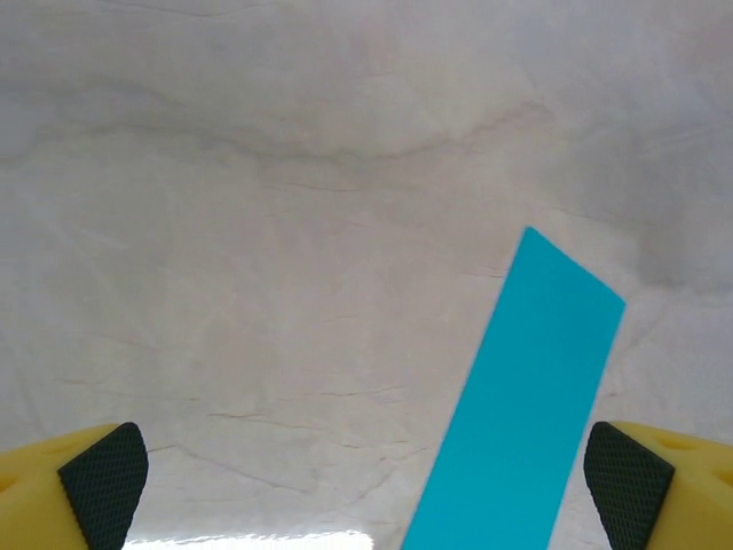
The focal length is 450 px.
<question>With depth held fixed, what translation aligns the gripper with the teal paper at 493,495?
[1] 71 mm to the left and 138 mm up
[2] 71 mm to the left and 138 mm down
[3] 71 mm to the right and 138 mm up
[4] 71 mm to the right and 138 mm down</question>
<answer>4</answer>
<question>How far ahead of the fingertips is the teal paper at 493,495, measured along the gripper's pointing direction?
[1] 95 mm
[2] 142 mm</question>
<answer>1</answer>
